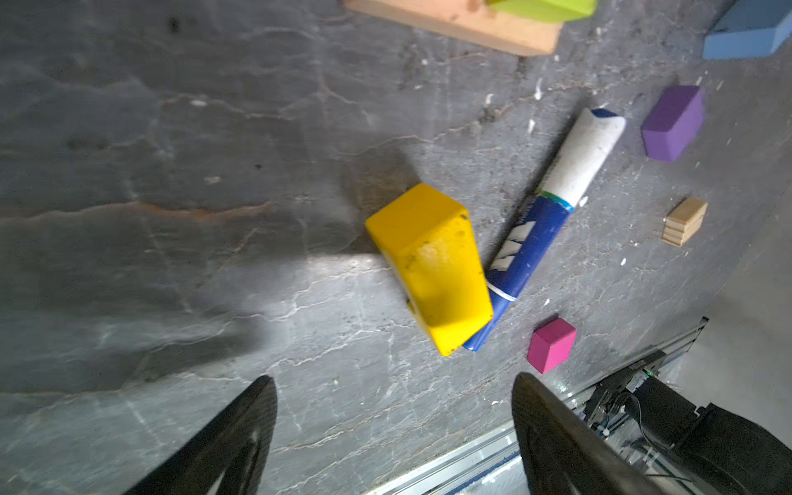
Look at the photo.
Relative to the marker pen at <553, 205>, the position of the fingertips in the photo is lower.
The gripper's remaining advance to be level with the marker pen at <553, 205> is 6 cm.
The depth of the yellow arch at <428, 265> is 9 cm.
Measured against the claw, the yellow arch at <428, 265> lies right.
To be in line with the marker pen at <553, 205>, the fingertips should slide 8 cm right.
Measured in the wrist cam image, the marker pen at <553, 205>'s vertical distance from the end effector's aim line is 4 cm up.
